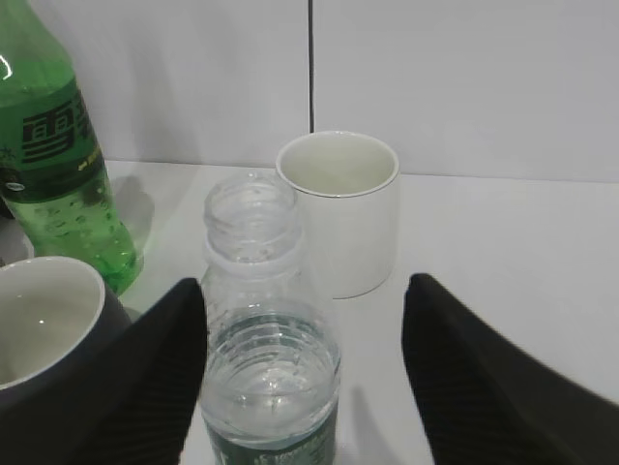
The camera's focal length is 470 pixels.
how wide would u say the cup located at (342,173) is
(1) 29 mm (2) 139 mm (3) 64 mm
(3) 64 mm
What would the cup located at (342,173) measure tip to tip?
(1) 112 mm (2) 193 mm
(1) 112 mm
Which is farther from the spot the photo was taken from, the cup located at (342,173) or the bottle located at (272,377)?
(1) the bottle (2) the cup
(2) the cup
